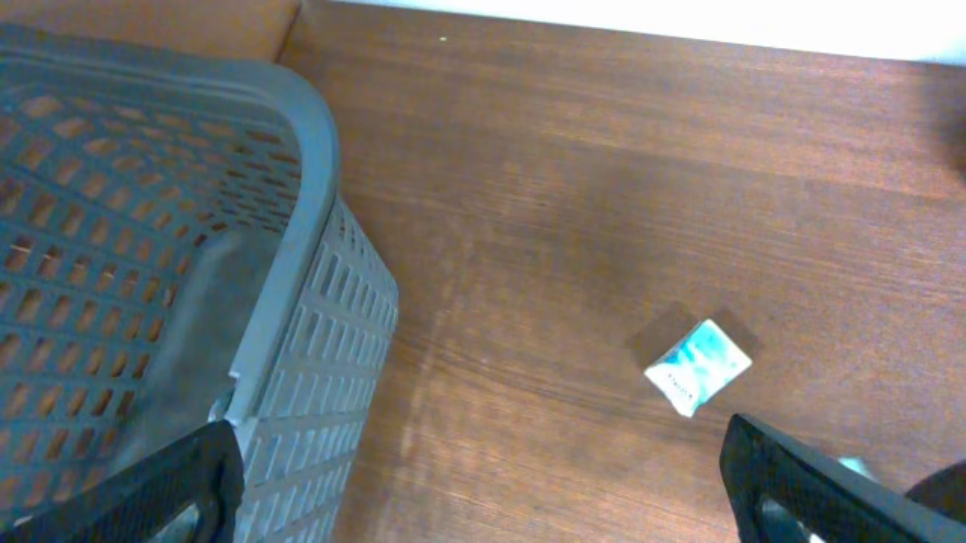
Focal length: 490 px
Does the packet at (705, 361) appear somewhere other than left of the photo's centre?
(A) no (B) yes
B
Suppose the packet at (705, 361) gets bumped rightward in the photo. Does that move it toward the centre?
(A) no (B) yes
A
